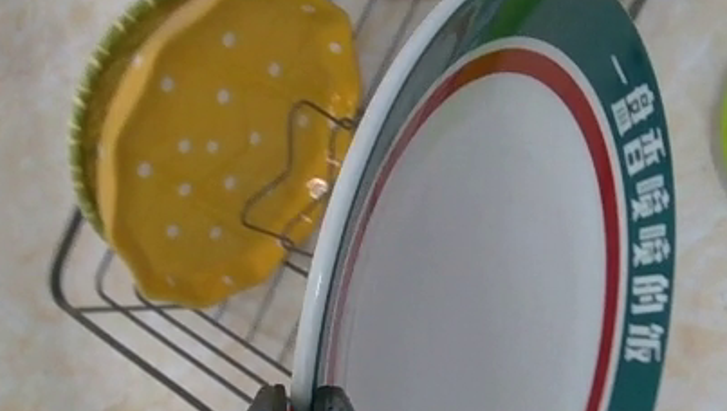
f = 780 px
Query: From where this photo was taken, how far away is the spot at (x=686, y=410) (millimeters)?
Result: 416
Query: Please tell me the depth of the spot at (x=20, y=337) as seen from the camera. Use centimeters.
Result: 63.2
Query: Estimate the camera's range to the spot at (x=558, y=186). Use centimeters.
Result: 22.1
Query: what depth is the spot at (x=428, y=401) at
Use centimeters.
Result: 19.1
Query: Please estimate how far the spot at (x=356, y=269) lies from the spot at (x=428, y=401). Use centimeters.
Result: 4.8
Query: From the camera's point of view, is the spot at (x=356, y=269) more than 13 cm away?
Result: Yes
